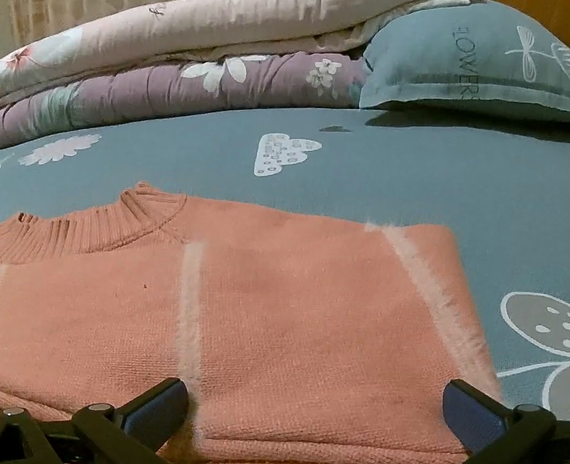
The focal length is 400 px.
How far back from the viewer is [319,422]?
12.0 cm

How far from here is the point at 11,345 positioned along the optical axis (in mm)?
158

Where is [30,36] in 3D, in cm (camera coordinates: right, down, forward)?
(-160.1, -129.0, 191.0)

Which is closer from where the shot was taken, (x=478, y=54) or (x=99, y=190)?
(x=99, y=190)

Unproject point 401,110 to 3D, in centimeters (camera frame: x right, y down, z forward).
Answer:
(17.7, -19.5, 58.8)

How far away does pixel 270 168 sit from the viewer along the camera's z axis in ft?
1.226

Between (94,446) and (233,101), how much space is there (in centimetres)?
64.0

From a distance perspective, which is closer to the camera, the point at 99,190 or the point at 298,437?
the point at 298,437

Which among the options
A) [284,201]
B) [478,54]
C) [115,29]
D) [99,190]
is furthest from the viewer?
[115,29]

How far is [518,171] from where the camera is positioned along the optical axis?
1.201 ft

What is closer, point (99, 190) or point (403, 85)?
point (99, 190)

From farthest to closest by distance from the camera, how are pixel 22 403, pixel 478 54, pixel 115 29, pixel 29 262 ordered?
1. pixel 115 29
2. pixel 478 54
3. pixel 29 262
4. pixel 22 403

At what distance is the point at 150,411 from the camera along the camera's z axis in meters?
0.103

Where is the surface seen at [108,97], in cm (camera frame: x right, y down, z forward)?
(-32.4, -25.6, 65.5)

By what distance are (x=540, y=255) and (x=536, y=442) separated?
0.211 meters

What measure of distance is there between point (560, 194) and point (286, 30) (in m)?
0.505

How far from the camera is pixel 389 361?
5.71 inches

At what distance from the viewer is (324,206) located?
0.298 metres

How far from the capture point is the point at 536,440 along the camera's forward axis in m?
0.062

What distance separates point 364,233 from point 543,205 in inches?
7.53

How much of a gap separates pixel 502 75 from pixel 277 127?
325 millimetres

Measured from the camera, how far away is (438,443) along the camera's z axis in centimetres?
11.1
